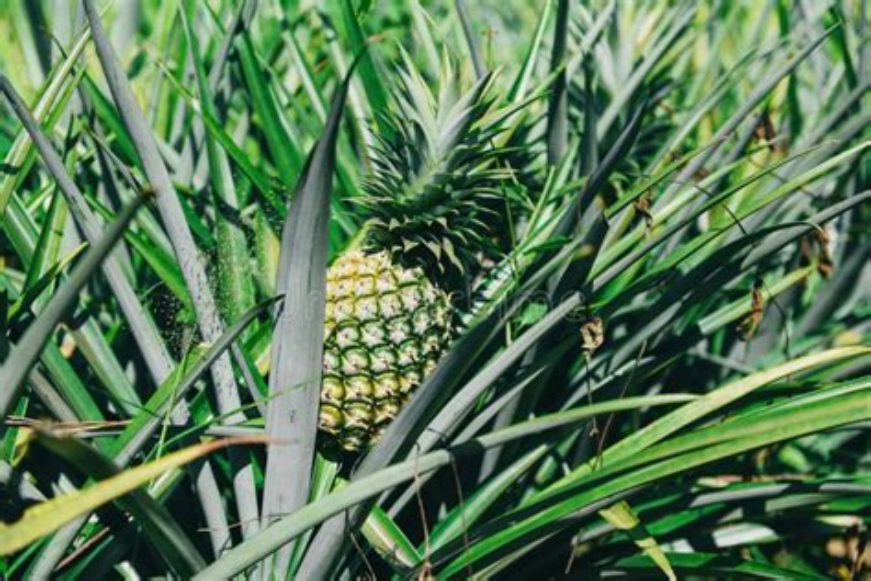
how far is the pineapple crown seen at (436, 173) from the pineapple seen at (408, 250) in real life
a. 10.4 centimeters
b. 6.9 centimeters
b
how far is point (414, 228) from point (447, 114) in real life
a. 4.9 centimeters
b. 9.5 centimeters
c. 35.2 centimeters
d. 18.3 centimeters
b
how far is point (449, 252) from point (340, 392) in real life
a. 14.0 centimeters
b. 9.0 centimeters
a
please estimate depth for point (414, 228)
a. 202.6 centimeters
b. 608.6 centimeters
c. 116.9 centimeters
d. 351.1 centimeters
c
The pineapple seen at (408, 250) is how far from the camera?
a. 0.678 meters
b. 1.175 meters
b
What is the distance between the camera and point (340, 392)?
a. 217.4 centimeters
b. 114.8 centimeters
b
